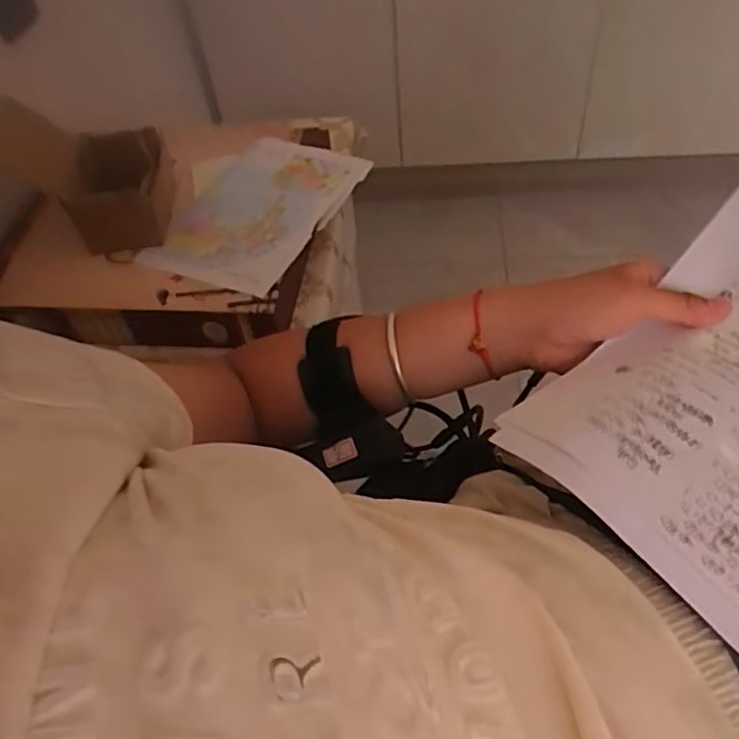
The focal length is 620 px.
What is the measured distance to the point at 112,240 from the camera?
67.5cm

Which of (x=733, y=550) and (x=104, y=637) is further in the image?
(x=733, y=550)

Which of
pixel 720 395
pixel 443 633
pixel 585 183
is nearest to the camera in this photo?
pixel 443 633

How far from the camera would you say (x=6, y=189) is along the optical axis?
2.143ft

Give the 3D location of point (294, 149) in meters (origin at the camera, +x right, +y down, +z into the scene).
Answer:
(-0.094, -0.275, 0.771)

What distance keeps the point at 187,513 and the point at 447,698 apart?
0.311 feet

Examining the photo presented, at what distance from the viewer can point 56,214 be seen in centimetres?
66.2

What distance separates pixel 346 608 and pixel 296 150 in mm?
701

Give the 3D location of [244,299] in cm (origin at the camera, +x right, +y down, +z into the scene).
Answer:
(-12.5, -6.9, 61.5)

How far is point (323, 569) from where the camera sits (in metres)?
0.170

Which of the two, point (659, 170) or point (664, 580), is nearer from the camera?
point (664, 580)

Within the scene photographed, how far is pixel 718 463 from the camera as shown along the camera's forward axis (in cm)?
28.6

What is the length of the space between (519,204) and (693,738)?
1374 mm

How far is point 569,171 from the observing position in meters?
1.387

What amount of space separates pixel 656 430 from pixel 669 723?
0.134m

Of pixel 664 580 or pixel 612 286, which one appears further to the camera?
pixel 612 286

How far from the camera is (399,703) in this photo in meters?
0.154

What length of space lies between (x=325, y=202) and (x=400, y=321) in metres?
0.328

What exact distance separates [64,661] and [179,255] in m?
0.594

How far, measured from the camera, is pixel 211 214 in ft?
2.342

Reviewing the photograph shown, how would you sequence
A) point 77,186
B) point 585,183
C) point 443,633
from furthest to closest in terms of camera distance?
point 585,183 > point 77,186 > point 443,633

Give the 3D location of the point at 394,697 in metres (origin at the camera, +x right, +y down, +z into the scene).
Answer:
(0.006, 0.082, 0.154)

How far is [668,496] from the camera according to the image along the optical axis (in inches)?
10.97
